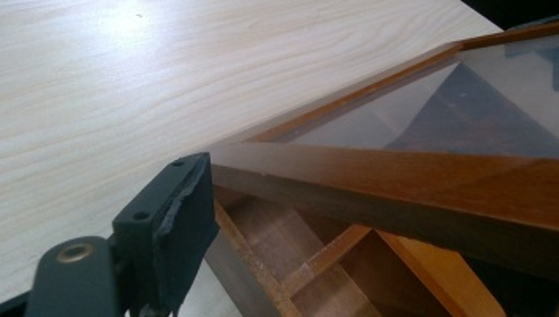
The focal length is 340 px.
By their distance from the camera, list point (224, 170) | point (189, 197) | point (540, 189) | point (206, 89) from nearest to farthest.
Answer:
point (540, 189) → point (189, 197) → point (224, 170) → point (206, 89)

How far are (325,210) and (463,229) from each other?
3.7 cm

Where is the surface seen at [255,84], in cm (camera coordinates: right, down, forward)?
(-2.0, -6.2, 28.9)

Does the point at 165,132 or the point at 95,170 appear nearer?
the point at 95,170

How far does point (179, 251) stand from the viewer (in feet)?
0.252

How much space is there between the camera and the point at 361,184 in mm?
83

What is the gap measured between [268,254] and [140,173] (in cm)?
9.3

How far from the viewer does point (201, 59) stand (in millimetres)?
291

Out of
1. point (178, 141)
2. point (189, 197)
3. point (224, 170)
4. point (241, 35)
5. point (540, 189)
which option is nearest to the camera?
point (540, 189)

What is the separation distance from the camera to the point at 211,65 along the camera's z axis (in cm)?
28.8

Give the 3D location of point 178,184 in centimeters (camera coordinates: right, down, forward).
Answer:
(-2.4, 0.6, 8.2)

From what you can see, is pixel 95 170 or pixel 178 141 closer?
pixel 95 170

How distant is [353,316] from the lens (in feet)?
0.621

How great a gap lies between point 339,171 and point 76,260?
6.3cm

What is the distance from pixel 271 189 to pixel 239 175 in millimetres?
23

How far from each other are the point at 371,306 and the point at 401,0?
16.71 inches

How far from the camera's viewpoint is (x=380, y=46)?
0.377 m

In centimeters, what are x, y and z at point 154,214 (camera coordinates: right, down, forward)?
(-2.5, 1.1, 7.0)

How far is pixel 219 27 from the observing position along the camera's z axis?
0.323 metres

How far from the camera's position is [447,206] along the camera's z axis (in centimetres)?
6.3

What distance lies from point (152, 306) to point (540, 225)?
71 mm

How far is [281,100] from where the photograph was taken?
28.4 cm

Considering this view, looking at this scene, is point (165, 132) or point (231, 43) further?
point (231, 43)
